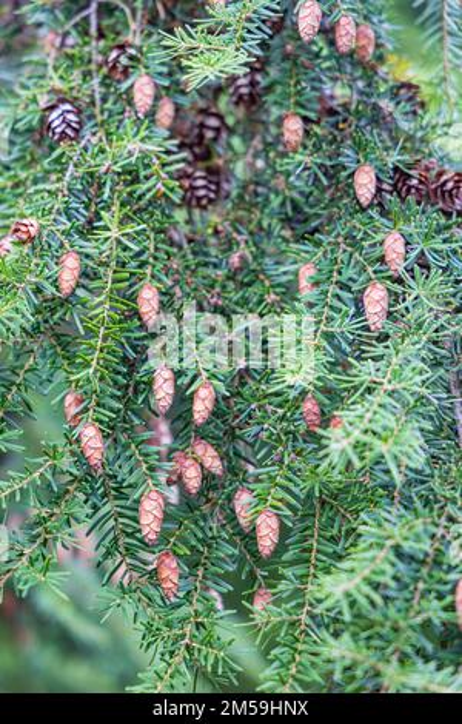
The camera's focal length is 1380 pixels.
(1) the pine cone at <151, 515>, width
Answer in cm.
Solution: 0.9 centimeters
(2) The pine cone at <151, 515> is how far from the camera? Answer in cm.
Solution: 56.2 centimeters
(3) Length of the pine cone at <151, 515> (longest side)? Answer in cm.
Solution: 2.2 centimeters
